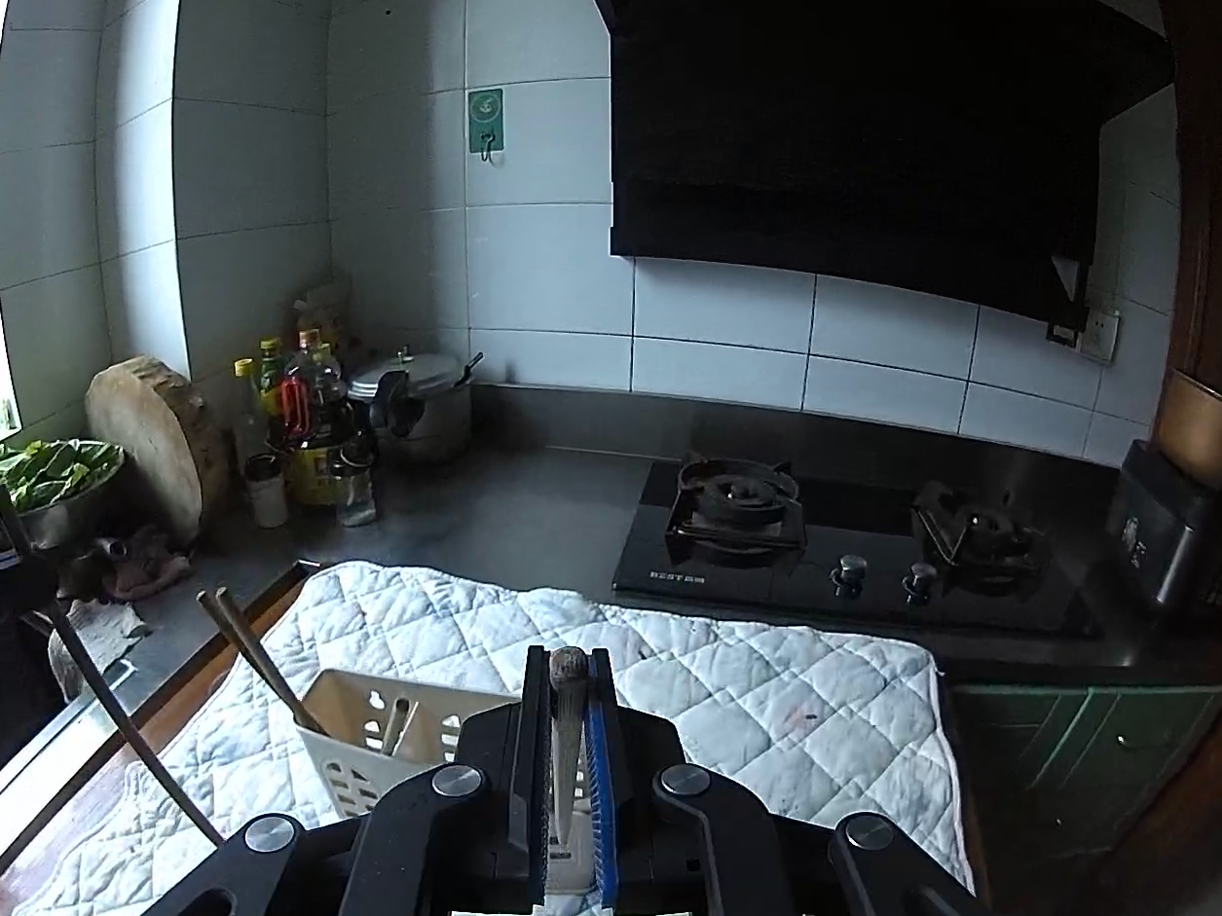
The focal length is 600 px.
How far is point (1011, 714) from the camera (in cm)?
59.9
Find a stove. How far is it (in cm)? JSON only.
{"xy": [720, 531], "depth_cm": 84.3}
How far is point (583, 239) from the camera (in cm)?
101.7
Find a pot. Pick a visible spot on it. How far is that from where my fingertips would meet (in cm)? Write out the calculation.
Where the fingertips would meet: at (562, 681), depth ~ 12.9 cm
Pot: at (412, 395), depth ~ 97.6 cm
Ahead = object depth - fingertip depth = 97.6 - 12.9 = 84.7 cm
Right of the fingertips ~ -24.6 cm
Down from the fingertips ~ -23.9 cm
Distance = sqrt(ahead**2 + right**2 + down**2) = sqrt(84.7**2 + (-24.6)**2 + (-23.9)**2) = 91.4 cm
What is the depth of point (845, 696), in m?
0.527
